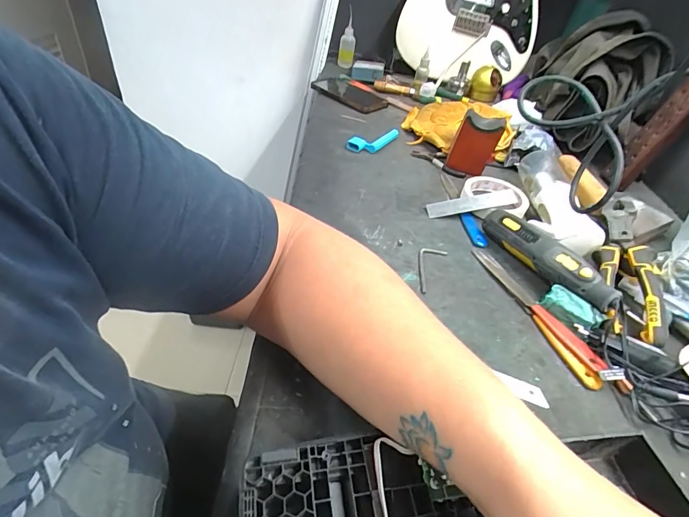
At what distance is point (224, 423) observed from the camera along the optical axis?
1.600 ft

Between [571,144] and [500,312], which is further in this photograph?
[571,144]

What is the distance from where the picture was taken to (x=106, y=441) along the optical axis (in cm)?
29.2

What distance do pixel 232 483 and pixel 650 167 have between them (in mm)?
763

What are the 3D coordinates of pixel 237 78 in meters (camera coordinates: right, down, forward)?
(-0.300, -0.505, 1.090)

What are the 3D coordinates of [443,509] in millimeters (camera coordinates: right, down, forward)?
(58, 147, 228)

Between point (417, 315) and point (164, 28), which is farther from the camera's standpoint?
point (164, 28)

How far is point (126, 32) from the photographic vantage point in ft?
3.53

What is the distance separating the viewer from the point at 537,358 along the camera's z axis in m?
0.37

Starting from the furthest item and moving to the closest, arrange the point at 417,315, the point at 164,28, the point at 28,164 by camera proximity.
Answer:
the point at 164,28 → the point at 417,315 → the point at 28,164

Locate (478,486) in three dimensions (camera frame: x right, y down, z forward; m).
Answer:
(0.063, 0.107, 0.182)

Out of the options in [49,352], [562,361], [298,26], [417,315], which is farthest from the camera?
[298,26]

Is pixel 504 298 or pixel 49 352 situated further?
pixel 504 298

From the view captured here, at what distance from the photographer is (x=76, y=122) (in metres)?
0.20

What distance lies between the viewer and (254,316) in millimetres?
322

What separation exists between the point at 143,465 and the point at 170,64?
1133mm

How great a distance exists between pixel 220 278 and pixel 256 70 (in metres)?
0.96

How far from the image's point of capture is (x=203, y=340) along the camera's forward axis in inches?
49.48

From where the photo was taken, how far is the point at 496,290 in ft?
1.43

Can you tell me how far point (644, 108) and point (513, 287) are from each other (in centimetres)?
48.7

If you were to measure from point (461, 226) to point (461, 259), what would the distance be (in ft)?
0.21

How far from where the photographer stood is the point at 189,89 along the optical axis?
1144 mm

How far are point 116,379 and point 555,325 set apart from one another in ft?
1.30
